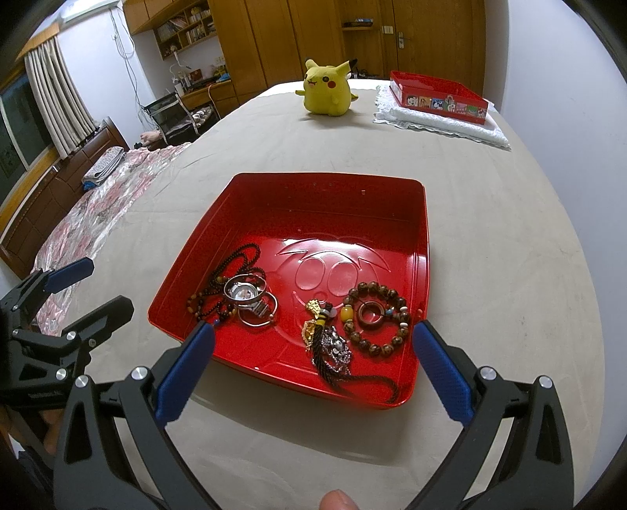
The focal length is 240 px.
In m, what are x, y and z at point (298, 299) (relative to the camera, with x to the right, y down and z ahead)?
(-0.018, 0.046, 0.259)

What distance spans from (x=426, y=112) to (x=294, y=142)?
34.1 cm

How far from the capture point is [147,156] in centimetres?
159.8

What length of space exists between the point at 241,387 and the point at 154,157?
205.6 centimetres

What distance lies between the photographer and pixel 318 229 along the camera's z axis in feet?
1.027

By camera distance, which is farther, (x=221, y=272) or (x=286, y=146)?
(x=286, y=146)

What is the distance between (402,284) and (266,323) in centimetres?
15.1

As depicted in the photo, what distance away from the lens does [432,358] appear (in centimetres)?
8.0

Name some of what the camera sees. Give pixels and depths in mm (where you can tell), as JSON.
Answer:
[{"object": "silver watch", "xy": [245, 292], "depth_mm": 255}, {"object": "brown bead bracelet", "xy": [376, 318]}, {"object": "red tray", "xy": [325, 188], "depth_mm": 293}, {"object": "dark bead necklace", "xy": [249, 265]}, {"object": "yellow Pikachu plush", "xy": [327, 88], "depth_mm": 472}, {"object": "dark tassel", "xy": [318, 346], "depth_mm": 216}]

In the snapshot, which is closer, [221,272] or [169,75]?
[221,272]

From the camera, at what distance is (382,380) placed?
193 mm

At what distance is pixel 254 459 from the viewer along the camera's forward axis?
159 mm

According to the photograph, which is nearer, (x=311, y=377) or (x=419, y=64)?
(x=311, y=377)

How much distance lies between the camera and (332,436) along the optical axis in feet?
0.553

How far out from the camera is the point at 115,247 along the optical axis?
1.262 feet

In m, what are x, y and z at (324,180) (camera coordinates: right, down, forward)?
(0.012, -0.093, 0.284)

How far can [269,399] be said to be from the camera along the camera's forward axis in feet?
0.645

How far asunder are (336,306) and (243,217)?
0.618 ft
